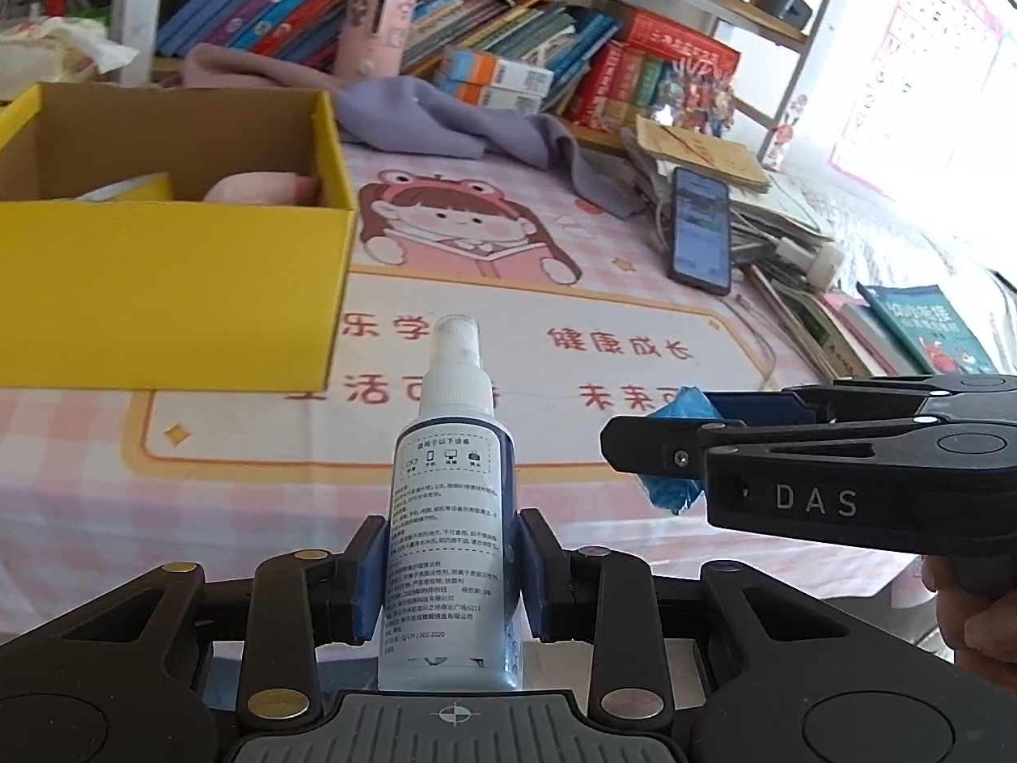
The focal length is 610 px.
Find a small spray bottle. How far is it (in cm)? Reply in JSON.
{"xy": [453, 580], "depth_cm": 11.9}
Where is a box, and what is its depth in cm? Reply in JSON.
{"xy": [44, 288], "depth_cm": 24.2}
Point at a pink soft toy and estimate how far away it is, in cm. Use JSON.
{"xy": [264, 186], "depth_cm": 36.0}
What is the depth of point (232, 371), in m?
0.315
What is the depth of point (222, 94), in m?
0.389
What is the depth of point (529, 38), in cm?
75.5
